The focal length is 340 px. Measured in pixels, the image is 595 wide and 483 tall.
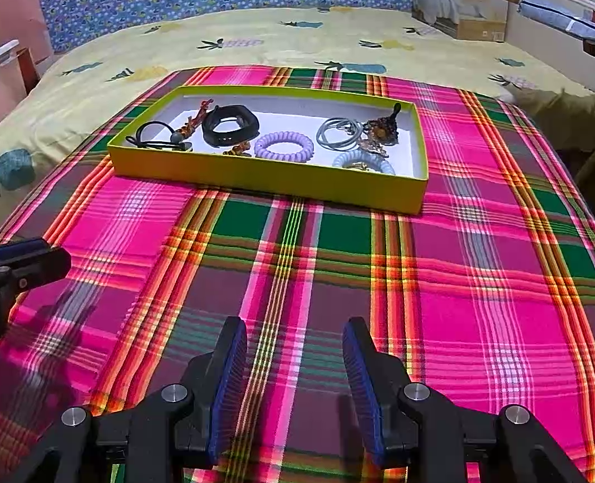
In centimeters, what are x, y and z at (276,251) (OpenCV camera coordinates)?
(-1.4, 0.7, 23.0)

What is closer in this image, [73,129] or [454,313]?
[454,313]

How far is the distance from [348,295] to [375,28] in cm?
126.2

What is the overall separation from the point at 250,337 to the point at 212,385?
0.105m

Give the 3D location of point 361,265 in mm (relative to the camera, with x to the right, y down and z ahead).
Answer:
(42, 16, 222)

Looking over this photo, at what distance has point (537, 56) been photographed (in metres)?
1.020

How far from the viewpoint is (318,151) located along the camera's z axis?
0.313 m

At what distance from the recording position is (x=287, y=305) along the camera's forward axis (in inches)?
7.87

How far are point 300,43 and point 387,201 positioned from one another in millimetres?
855

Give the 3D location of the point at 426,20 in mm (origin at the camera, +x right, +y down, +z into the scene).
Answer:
(609, -1038, 1289)

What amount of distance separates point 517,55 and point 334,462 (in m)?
1.522

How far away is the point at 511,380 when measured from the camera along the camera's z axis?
6.24 inches

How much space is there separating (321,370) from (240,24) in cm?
131.1

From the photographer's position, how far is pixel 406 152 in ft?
1.044

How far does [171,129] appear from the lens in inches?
13.65

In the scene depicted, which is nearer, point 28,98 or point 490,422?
point 490,422

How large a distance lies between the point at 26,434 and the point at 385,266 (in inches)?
9.89

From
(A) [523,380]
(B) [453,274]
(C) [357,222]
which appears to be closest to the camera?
(A) [523,380]

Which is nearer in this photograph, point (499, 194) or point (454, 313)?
point (454, 313)

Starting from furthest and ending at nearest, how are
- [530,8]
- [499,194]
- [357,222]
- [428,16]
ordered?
[428,16] → [530,8] → [499,194] → [357,222]

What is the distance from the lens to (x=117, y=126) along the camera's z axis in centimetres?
36.9

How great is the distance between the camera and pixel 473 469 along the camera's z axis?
126 millimetres

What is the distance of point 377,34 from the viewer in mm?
1029
